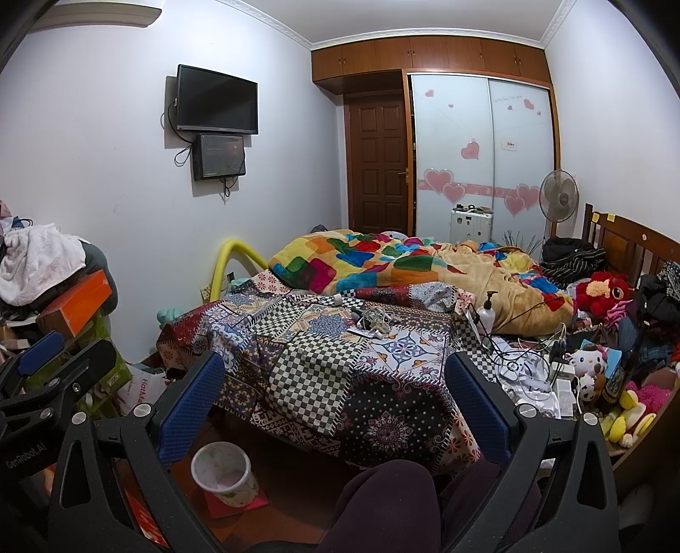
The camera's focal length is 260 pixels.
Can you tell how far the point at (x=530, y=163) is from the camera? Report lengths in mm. About 1757 mm from the camera.
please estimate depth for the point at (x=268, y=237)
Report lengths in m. 2.102 m.
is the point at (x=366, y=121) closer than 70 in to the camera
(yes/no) no
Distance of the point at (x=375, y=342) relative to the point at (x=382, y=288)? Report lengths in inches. approx 12.9 in
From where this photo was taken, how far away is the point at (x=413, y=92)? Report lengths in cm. 196.7 cm.
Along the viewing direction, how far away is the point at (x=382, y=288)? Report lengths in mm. Approximately 962 mm.
